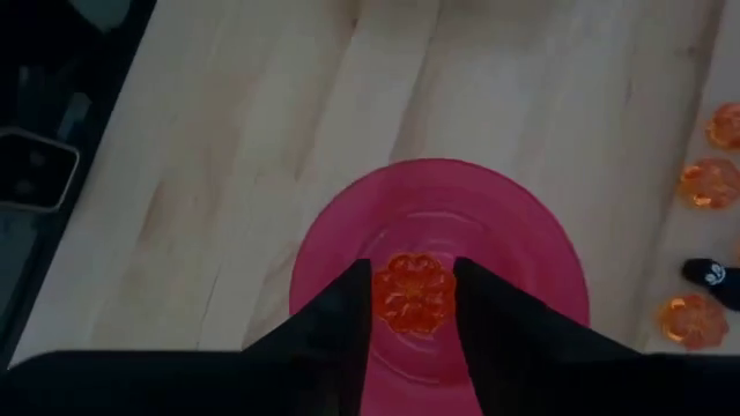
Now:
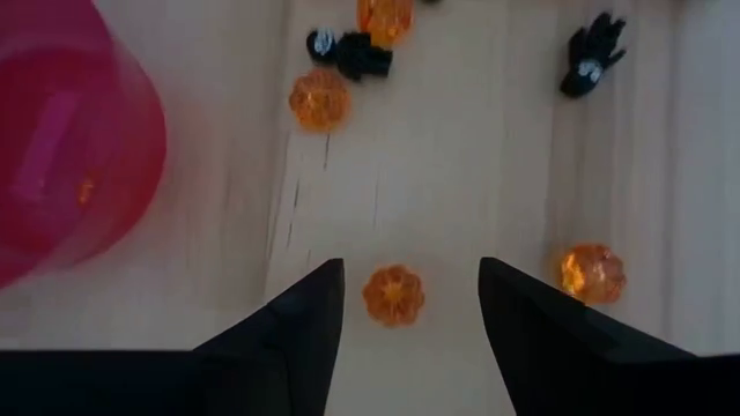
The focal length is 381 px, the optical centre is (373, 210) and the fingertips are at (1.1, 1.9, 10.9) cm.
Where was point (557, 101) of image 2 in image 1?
out of view
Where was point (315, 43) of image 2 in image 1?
[707, 274]
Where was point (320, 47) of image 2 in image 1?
[713, 278]
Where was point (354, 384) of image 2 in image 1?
out of view
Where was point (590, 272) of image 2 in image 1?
out of view
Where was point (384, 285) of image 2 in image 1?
out of view
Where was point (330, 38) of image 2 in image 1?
[723, 272]
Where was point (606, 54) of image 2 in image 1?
out of view
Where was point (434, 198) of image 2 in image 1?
out of view
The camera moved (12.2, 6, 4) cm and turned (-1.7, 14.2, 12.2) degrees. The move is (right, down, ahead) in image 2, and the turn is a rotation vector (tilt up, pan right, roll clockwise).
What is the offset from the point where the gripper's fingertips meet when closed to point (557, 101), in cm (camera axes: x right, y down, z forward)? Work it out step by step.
In image 1: out of view, so can't triangulate
Estimated depth ≈ 15.9 cm
Right of the camera = (x - centre x) × depth / focal length = (557 - 373) × 15.9 / 381 = 7.7 cm
Down from the camera = (y - centre y) × depth / focal length = (101 - 210) × 15.9 / 381 = -4.5 cm
From the fingertips = (right, down, depth) - fingertips = (7.7, -4.5, 15.9) - (1.1, 1.9, 10.9) = (6.6, -6.4, 5.0) cm
Would the fingertips close on that exact spot? no
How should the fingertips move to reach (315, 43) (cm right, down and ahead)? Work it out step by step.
In image 1: (707, 274)
Lens distortion: small
With the camera's turn undone = (707, 274) rotated by (1.7, -14.2, -12.2) degrees = (571, 202)
Shift in x = 571 - 315 = 256 px
Pixels from centre = 571 - 373 = 198 px
Depth = (focal length × move right - pixels from centre × move ahead) / shift = (381 × 12.2 - 198 × 4) / 256 = (4648.2 - 792) / 256 = 3856.2 / 256 = 15.1 cm
Right of the camera = (x - centre x) × depth / focal length = (315 - 373) × 15.1 / 381 = -2.3 cm
Down from the camera = (y - centre y) × depth / focal length = (43 - 210) × 15.1 / 381 = -6.6 cm
From the fingertips = (right, down, depth) - fingertips = (-2.3, -6.6, 15.1) - (1.1, 1.9, 10.9) = (-3.4, -8.5, 4.2) cm
Would the fingertips close on that exact spot? no
